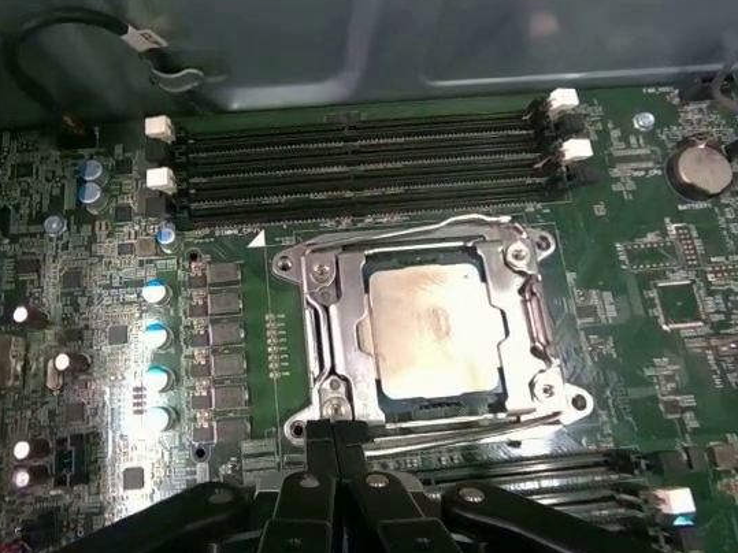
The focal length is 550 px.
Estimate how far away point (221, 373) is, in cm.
17.6
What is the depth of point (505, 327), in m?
0.182
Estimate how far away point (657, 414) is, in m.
0.181
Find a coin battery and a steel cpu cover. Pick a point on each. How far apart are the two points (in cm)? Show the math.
Coin battery: at (698, 167), depth ≈ 20.1 cm
Steel cpu cover: at (353, 338), depth ≈ 18.0 cm
Gap across the image ≈ 14.5 cm
Depth gap = 20.1 - 18.0 = 2.1 cm
Total distance = sqrt(gap across the image^2 + depth gap^2) = sqrt(14.5^2 + 2.1^2) = 14.7 cm
